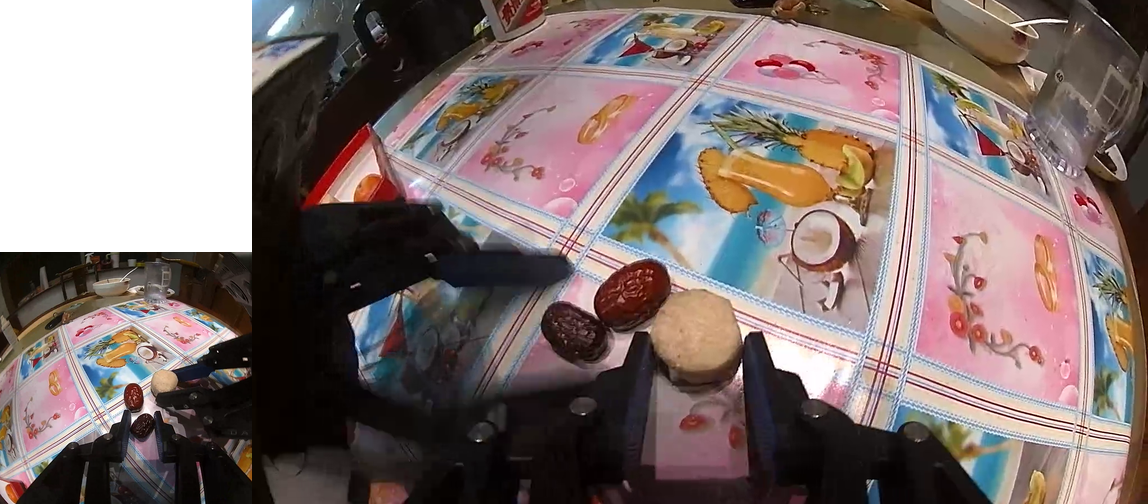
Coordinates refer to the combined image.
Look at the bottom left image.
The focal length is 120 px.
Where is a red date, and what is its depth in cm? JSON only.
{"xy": [133, 397], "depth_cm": 12.6}
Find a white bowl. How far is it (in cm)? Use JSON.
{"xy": [111, 287], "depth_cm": 36.5}
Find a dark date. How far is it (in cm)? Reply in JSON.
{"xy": [142, 427], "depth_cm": 10.7}
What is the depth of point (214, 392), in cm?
7.5
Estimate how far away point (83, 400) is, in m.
0.137
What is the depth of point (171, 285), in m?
0.782
